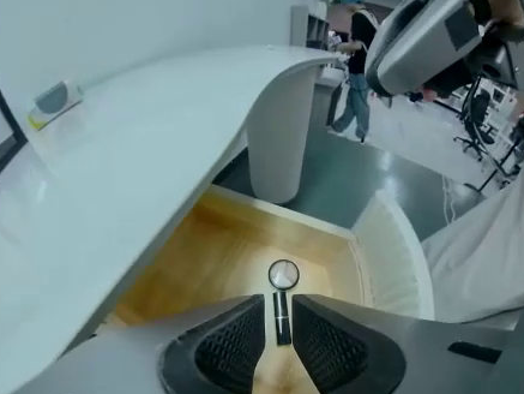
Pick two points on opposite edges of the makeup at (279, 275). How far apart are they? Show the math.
Actual span ≈ 4.7 cm
Edges: (269, 275), (299, 275)
Span in the image = 299 - 269 = 30 px
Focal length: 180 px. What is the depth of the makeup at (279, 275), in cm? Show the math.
Depth = focal length · actual span / span in the image = 180 · 4.7 / 30 = 28.2 cm
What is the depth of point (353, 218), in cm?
100.3
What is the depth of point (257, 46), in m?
0.636
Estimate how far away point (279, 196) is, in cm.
99.6
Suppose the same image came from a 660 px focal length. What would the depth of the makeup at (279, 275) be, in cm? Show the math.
Depth = focal length · actual span / span in the image = 660 · 4.7 / 30 = 103.4 cm
